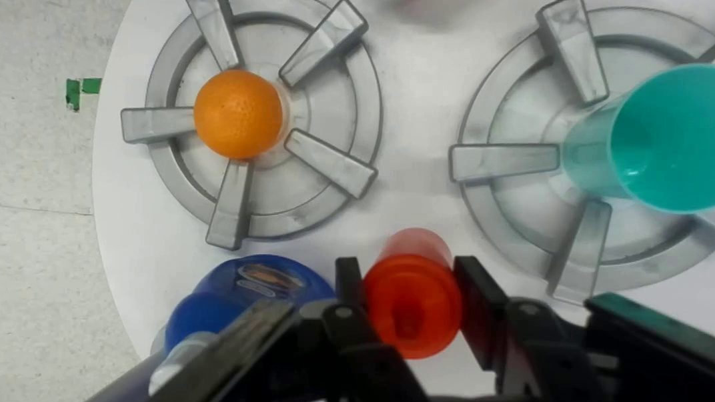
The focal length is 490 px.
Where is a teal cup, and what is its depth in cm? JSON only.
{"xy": [659, 149], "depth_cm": 20.4}
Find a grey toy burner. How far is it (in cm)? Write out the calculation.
Location: (264, 199)
Opposite edges: (122, 124), (381, 124)
Apparent span = 381 - 122 = 259 px
Actual span ≈ 13.8 cm
Distance = focal length · actual span / apparent span = 490 · 13.8 / 259 = 26.1 cm
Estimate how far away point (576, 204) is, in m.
0.24
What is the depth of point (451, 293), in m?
0.16
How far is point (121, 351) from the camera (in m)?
0.84
